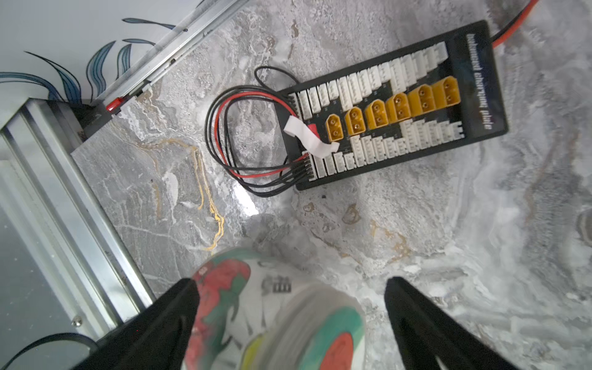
What is the black charging board at <469, 63>'s position relative to the fingertips, in the tool frame, in meters? No need to be exact.
0.11 to the right; 0.09 up; 0.08 forward
